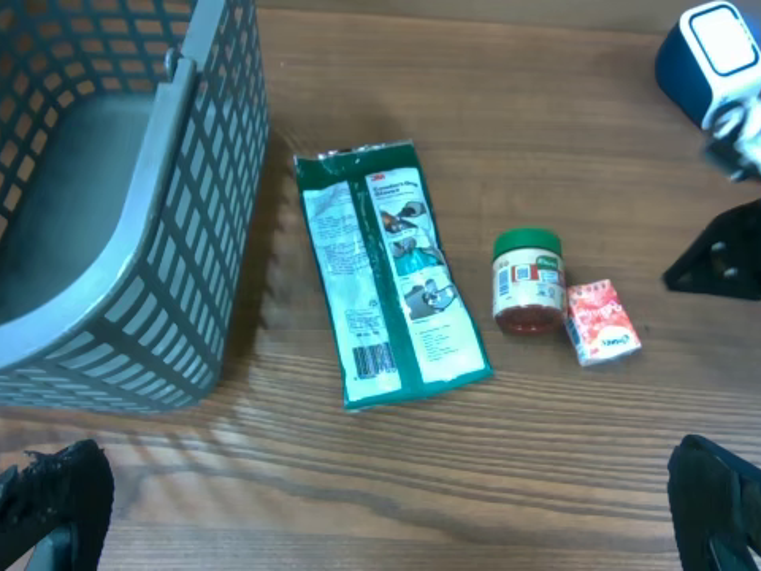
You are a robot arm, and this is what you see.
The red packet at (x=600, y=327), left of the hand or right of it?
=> right
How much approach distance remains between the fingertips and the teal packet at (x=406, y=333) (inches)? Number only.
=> 13.5
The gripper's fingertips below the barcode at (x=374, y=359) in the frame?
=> yes
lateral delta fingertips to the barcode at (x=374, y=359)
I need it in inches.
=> 1.0 to the left
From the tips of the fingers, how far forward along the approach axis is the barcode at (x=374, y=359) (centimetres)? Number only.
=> 32.3
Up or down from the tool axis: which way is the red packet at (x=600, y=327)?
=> down
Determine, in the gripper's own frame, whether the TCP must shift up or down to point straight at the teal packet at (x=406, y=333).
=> down
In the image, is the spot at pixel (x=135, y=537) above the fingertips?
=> no
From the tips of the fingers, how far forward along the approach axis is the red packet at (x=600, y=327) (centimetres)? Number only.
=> 34.2
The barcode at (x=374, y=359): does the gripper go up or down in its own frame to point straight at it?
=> down
